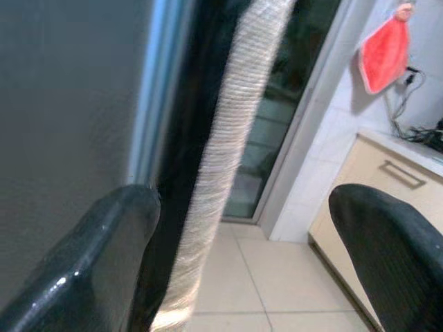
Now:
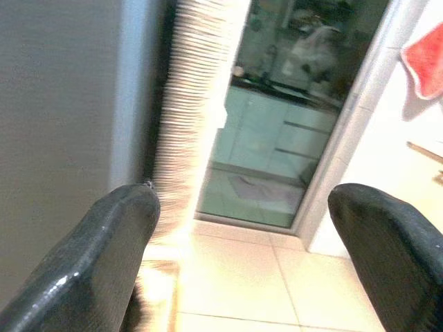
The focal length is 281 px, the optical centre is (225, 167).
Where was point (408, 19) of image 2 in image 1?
[358, 17]
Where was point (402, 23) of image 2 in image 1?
[353, 20]
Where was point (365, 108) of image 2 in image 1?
[320, 102]
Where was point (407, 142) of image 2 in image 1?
[356, 134]
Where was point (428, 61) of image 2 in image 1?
[377, 58]
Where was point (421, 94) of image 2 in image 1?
[370, 89]
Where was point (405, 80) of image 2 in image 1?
[354, 76]
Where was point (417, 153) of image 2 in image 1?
[366, 143]
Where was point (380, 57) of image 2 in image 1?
[334, 52]
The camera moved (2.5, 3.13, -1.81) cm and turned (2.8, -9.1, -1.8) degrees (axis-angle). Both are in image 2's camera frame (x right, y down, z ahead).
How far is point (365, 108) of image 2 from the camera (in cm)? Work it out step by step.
Same point in image 1: (320, 102)
Lens distortion: small
Corrected for the turn = (320, 102) rotated by (-2.8, 9.1, 1.8) degrees = (374, 116)
Shift in x = 374 - 365 = 9 px, too small to triangulate
Depth by eye ≈ 109.1 cm
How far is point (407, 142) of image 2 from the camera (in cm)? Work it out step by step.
Same point in image 1: (356, 134)
Lens distortion: small
Corrected for the turn = (356, 134) rotated by (-2.8, 9.1, 1.8) degrees = (415, 151)
Shift in y = 151 - 142 = 9 px, too small to triangulate
Depth by eye ≈ 111.1 cm
